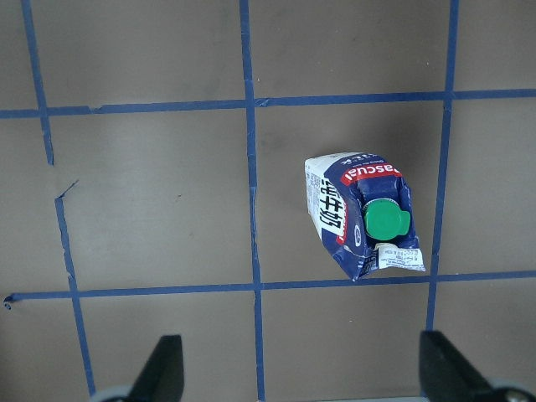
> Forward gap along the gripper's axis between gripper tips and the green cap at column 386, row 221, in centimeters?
14.6 cm forward.
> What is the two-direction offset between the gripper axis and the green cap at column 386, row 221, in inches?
The gripper should go 3.1 in to the right and 1.0 in up.
